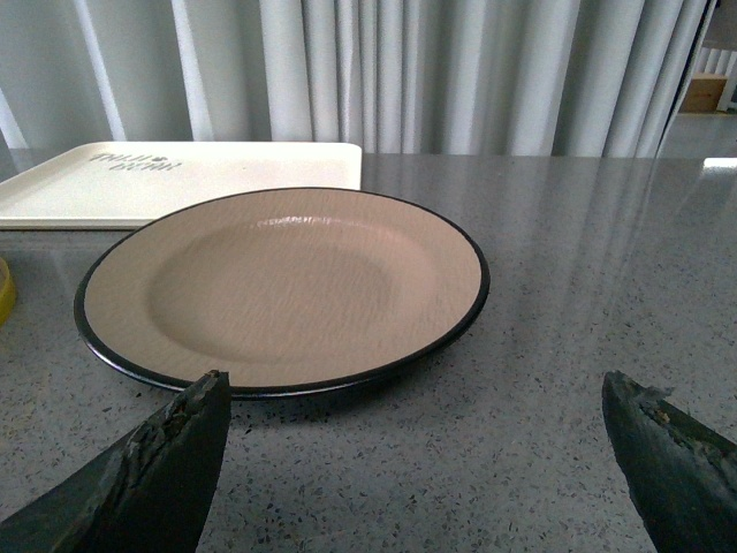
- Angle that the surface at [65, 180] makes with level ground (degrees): 3°
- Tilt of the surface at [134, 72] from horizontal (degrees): 85°
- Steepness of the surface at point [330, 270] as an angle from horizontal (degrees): 11°
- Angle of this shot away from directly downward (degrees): 61°
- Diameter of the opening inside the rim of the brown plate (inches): 8.1 in
